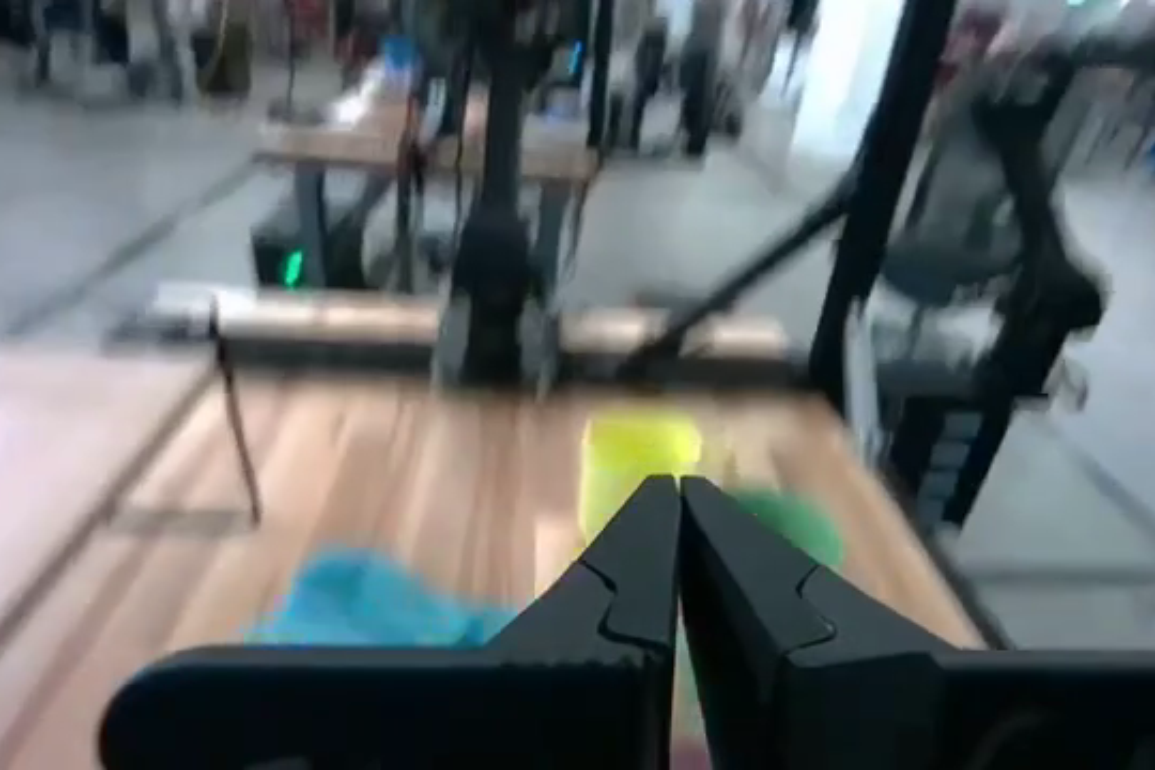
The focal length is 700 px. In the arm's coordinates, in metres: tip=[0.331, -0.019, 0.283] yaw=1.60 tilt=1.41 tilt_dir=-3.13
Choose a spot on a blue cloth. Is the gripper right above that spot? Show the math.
Blue cloth: pixel (360, 602)
Where the gripper would land: below the picture
Gap right in the picture ~ -0.155 m
Gap up in the picture ~ 0.230 m
Picture right, in the arm's axes = (cos(yaw), sin(yaw)) = (cos(1.60), sin(1.60)) = (-0.029, 1.000)
Picture up, in the arm's axes = (-sin(yaw), cos(yaw)) = (-1.000, -0.029)
Move = gap right * picture right + gap up * picture up = -0.155 * (-0.029, 1.000) + 0.230 * (-1.000, -0.029) = (-0.226, -0.162) m
New position = tip + move = (0.331, -0.019) + (-0.226, -0.162) = (0.105, -0.181) m
Length of the move = sqrt((-0.226)**2 + (-0.162)**2) = 0.278 m
Lined up (within 0.02 m)? 0.278 >= 0.02, so no
